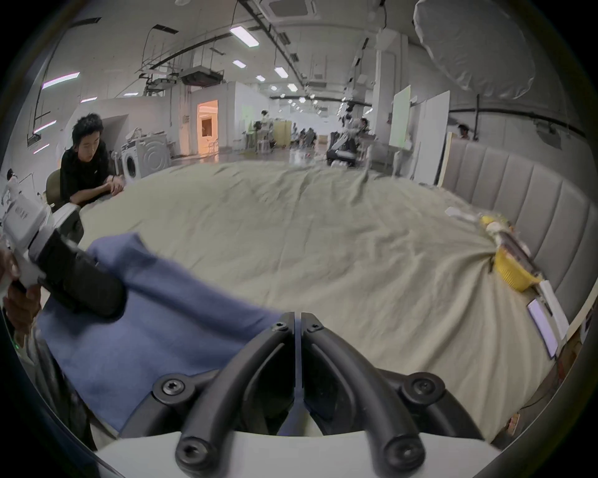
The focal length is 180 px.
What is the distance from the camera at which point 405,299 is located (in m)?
0.195

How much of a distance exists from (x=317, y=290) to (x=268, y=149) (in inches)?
236.17

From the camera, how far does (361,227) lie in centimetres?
34.7

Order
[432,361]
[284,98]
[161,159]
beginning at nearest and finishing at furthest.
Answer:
[432,361]
[161,159]
[284,98]

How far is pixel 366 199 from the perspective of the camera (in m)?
0.495

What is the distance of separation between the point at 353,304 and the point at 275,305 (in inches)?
3.53

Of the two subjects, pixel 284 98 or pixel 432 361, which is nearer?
pixel 432 361

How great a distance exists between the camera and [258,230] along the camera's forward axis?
0.310m

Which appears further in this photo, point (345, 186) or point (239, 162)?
point (239, 162)

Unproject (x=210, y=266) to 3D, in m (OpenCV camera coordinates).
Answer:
(-0.124, 0.038, 0.225)

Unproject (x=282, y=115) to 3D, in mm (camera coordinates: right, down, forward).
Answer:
(-668, -4981, 6005)

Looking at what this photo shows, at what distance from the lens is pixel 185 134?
5355 mm

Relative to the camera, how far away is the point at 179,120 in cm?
483.2

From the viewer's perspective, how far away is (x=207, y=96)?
16.054 feet

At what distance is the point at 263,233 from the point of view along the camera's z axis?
305mm

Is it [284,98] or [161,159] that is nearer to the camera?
[161,159]

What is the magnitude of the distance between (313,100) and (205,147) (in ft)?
15.504

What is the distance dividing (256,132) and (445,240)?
637.8cm

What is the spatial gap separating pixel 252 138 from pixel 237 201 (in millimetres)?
6638

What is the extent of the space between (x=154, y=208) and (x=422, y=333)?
2.024 feet

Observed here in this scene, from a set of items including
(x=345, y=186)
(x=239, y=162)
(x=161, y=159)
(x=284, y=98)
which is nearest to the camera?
(x=345, y=186)

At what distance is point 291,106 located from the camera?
18.987 ft

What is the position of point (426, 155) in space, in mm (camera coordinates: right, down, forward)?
(2164, -1422, 2280)
